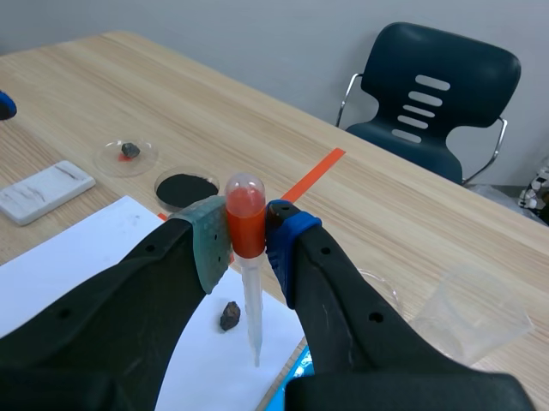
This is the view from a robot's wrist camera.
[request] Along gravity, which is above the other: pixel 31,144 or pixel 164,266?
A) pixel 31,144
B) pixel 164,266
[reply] B
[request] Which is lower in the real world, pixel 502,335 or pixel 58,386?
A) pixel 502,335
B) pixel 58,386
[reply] A
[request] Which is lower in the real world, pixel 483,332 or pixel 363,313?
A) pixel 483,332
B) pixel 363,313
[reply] A
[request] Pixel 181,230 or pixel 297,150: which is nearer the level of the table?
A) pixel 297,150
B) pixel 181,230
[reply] A
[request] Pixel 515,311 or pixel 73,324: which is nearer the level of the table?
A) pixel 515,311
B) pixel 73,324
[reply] A
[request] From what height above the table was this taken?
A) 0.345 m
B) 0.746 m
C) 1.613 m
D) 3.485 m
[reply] A
